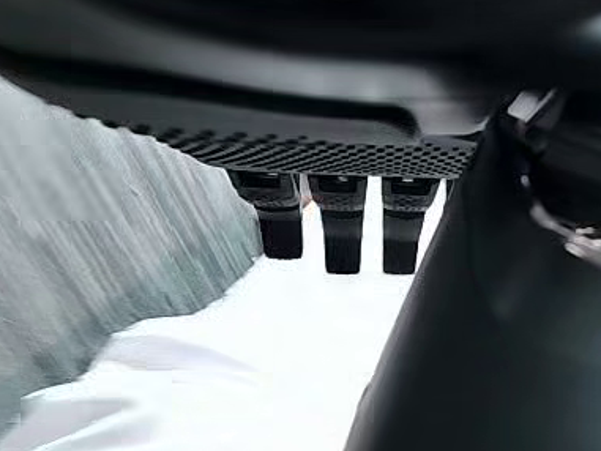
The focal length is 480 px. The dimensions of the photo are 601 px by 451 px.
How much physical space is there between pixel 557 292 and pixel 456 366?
1.9 centimetres

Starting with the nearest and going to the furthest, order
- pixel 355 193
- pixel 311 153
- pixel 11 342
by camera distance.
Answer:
pixel 311 153
pixel 355 193
pixel 11 342

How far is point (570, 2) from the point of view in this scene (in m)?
0.047

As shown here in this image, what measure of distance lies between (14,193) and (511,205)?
838 mm

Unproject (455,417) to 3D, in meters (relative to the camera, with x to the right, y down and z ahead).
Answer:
(0.024, 0.030, 0.070)

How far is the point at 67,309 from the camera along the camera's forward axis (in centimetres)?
79.2

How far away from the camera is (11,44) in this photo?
0.201 ft

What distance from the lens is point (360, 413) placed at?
8.4cm

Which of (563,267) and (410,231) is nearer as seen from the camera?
(563,267)

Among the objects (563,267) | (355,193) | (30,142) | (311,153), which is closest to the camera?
(563,267)

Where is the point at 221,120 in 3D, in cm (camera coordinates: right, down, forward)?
(-1.1, -1.5, 7.3)

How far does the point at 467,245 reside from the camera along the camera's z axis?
0.065 meters

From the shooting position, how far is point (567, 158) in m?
0.059

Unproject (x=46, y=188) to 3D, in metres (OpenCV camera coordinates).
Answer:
(-0.374, -0.052, 0.824)

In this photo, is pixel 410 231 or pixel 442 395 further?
pixel 410 231

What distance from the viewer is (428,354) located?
7.0cm

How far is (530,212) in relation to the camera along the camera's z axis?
0.058m

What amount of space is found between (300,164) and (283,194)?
5.0 cm

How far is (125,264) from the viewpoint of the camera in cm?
89.9

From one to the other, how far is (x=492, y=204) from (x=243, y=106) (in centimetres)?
3.6

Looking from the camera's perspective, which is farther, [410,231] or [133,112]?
[410,231]

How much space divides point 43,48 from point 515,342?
6.7cm
